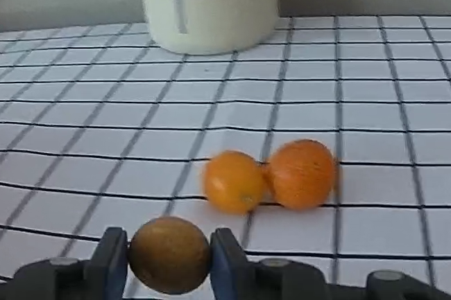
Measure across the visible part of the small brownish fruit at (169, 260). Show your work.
Physical size ≈ 2.1 cm
Edges: (167, 294), (172, 216)
Size in pixels = √((172 − 167)² + (294 − 216)²) = 78 px
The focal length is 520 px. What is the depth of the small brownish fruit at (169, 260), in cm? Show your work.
Depth = focal length × physical size / size in pixels = 520 × 2.1 / 78 = 14.0 cm
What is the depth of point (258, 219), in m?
0.276
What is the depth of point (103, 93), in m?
0.452
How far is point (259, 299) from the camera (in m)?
0.094
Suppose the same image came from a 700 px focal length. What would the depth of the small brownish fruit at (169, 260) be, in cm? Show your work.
Depth = focal length × physical size / size in pixels = 700 × 2.1 / 78 = 18.8 cm
